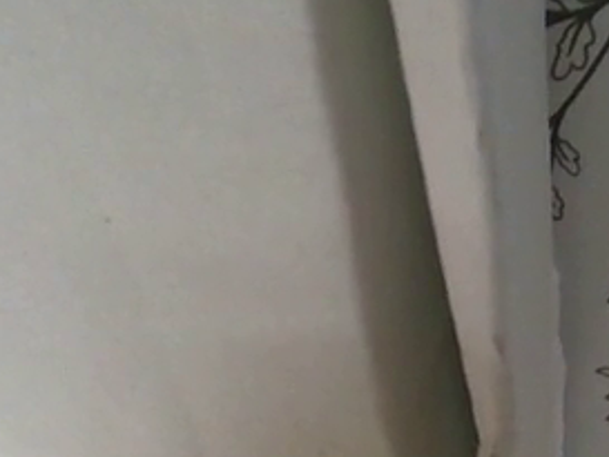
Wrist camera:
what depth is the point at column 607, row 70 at 2.8 inches.
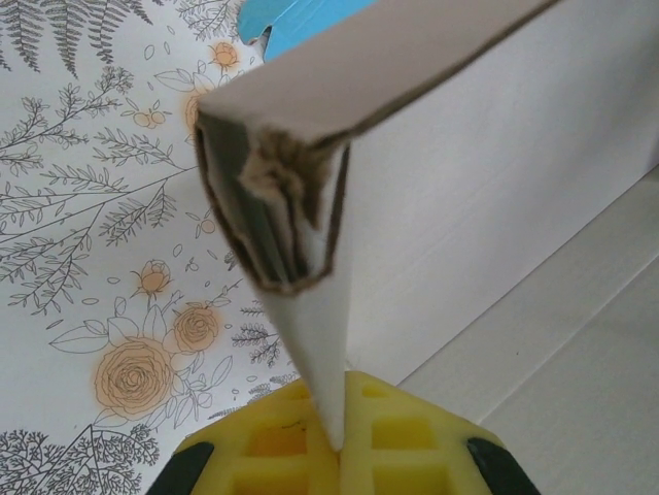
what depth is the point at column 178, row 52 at 10.8 inches.
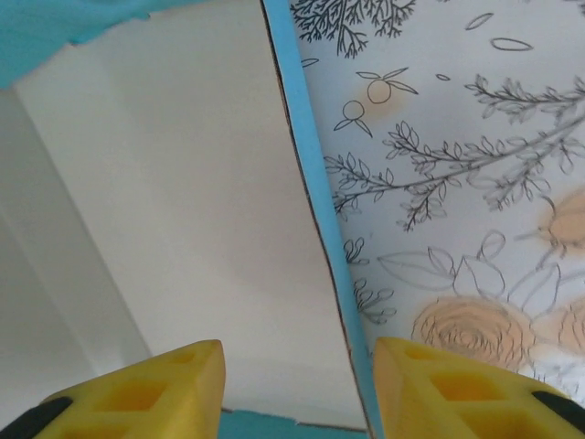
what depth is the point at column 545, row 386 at 2.6 inches.
